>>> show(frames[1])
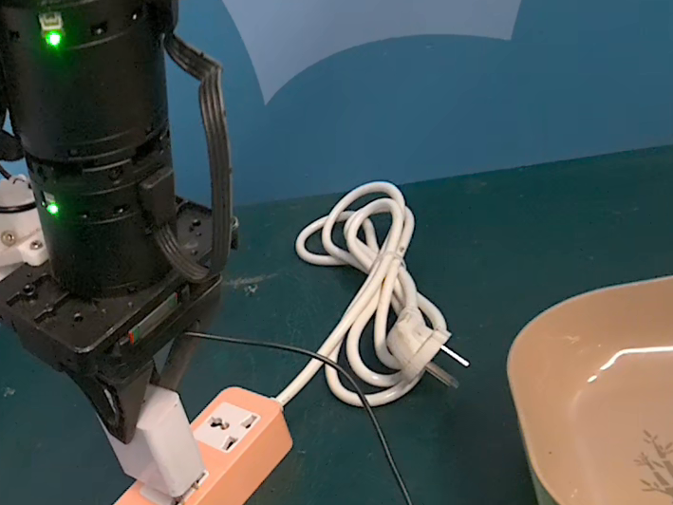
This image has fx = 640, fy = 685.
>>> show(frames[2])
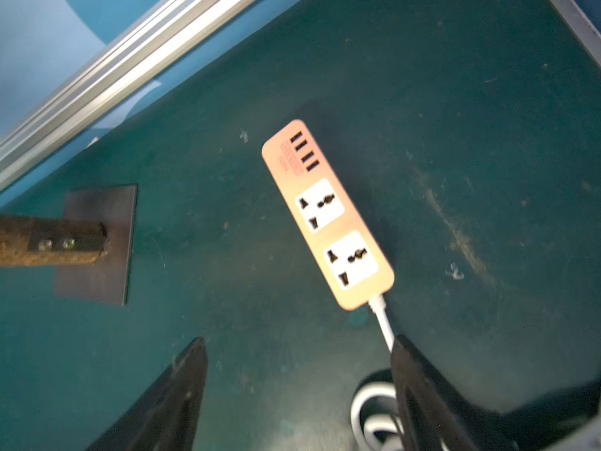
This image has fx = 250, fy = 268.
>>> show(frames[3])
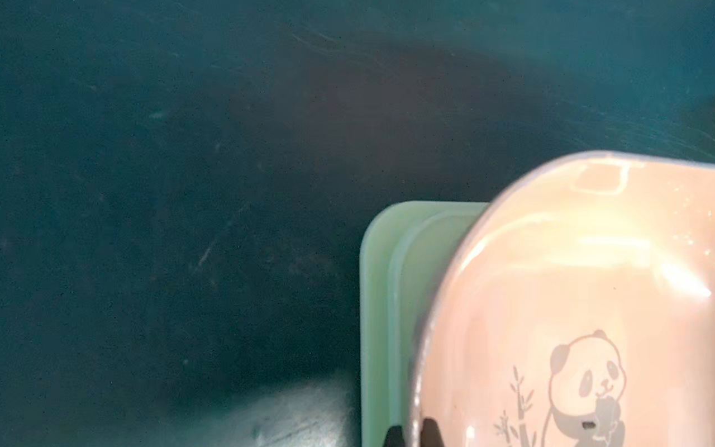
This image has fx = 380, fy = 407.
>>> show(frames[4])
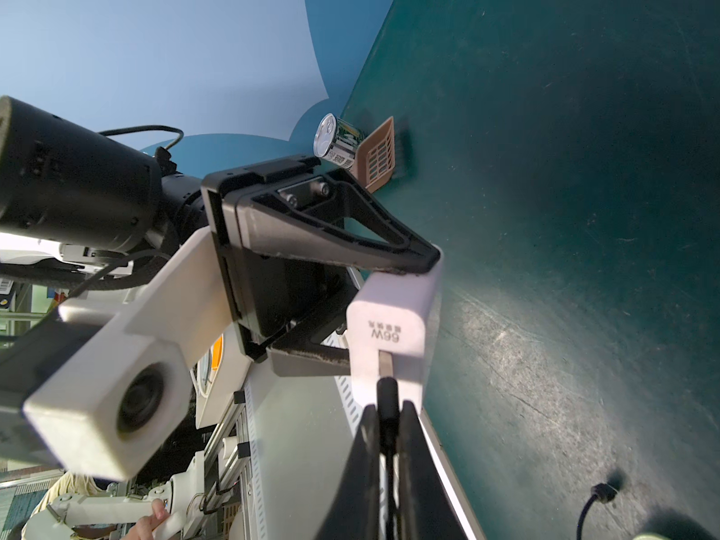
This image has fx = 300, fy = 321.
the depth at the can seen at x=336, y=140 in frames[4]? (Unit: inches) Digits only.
20.3
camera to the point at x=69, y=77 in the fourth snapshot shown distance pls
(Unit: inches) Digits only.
20.3
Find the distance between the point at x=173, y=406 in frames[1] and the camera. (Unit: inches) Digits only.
11.9
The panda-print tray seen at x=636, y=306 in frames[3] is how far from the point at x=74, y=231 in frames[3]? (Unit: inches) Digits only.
7.7
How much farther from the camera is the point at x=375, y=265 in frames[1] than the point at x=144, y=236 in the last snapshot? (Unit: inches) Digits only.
11.3
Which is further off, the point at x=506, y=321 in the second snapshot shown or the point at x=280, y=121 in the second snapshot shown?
point at x=280, y=121 in the second snapshot shown
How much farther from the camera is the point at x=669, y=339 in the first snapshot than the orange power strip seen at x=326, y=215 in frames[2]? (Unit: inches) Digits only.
5.5
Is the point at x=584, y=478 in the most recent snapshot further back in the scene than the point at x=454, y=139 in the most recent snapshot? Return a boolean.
false
